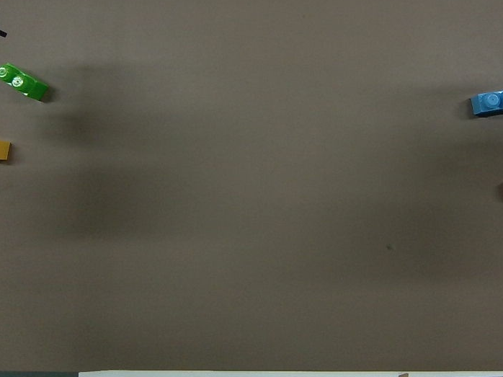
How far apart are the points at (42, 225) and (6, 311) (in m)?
0.149
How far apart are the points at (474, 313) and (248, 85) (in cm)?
54.3
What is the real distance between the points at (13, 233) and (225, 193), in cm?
36.4
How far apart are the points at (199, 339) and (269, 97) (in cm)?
42.0
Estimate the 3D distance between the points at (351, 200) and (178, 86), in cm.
36.1
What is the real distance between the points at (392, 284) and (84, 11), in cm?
71.5
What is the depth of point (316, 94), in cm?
86.4
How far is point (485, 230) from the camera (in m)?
0.840
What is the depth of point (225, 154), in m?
0.852
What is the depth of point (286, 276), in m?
0.827
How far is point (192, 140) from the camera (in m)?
0.854
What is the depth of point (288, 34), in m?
0.880
